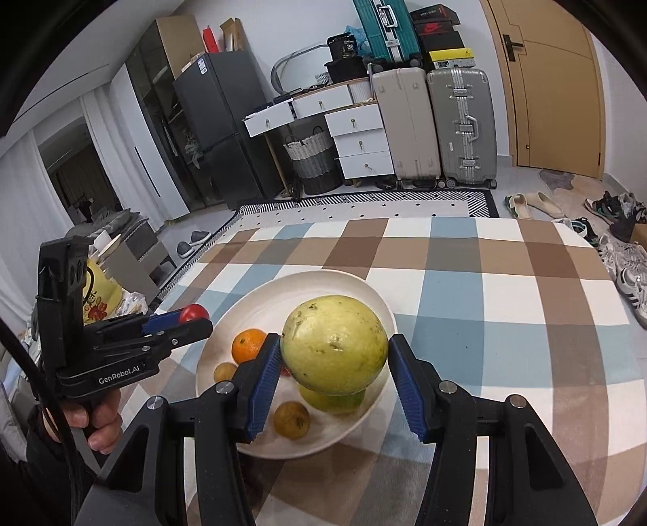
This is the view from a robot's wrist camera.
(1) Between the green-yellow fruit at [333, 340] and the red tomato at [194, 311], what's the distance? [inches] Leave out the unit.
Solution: 6.1
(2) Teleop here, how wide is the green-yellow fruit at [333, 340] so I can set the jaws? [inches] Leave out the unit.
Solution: 2.0
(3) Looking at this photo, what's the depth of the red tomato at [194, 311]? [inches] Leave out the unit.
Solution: 7.6
